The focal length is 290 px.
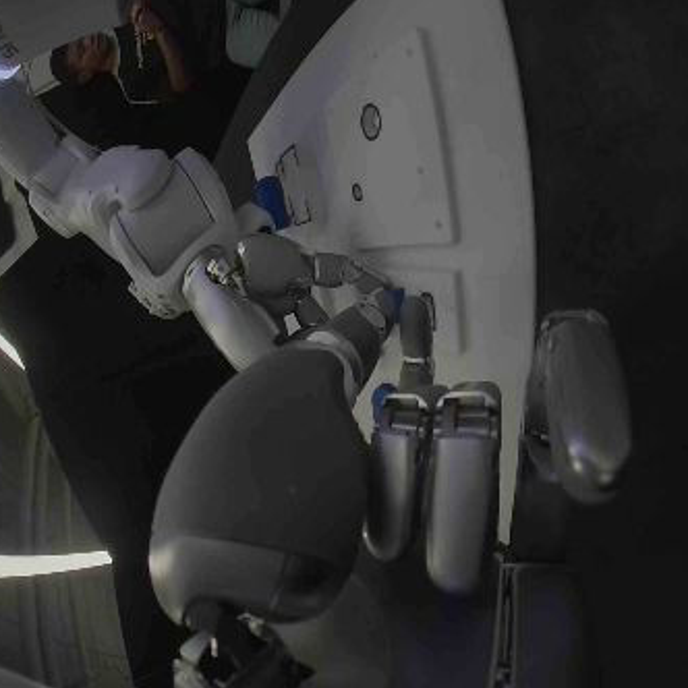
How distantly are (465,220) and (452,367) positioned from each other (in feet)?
0.299

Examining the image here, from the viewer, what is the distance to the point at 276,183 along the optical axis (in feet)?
1.100

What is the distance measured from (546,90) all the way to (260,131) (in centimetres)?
34.9

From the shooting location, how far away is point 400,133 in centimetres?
16.8

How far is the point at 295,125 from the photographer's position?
0.274 meters

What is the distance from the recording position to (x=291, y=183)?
0.964 ft

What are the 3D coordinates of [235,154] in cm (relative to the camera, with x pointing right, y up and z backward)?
(-20.1, 27.9, -46.0)

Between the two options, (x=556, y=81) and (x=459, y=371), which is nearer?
(x=556, y=81)

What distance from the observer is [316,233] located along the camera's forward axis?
31.5cm

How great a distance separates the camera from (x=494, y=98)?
11.9cm

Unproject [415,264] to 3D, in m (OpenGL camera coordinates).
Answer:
(0.054, 0.049, -0.209)

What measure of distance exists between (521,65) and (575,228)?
75mm

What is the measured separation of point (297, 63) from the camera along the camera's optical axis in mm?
242

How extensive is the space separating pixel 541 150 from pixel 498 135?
24 mm

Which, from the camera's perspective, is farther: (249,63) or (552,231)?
(249,63)

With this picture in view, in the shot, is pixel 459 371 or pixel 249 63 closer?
pixel 459 371

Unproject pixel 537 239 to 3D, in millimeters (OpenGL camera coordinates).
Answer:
(108, 48, -133)

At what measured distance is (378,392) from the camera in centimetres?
28.8

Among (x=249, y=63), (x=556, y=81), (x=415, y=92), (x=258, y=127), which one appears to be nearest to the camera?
(x=556, y=81)

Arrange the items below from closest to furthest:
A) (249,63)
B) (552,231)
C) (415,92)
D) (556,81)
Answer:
(556,81)
(552,231)
(415,92)
(249,63)

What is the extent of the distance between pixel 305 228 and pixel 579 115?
0.287 metres

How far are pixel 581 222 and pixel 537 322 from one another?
54mm

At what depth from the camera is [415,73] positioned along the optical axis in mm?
141
